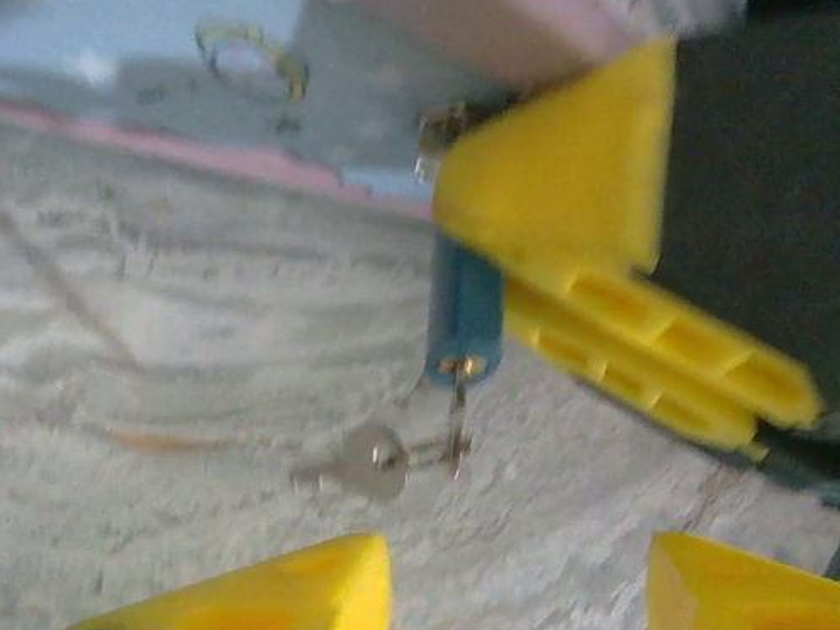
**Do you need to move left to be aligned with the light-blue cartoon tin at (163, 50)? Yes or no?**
yes

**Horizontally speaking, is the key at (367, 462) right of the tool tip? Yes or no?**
no

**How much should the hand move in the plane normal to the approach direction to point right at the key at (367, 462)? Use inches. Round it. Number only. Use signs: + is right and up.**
[-1, -1]

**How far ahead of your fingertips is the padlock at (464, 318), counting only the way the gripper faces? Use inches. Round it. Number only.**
1

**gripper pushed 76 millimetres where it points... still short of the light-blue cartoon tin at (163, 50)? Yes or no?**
no

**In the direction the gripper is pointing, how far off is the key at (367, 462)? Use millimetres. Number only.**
55

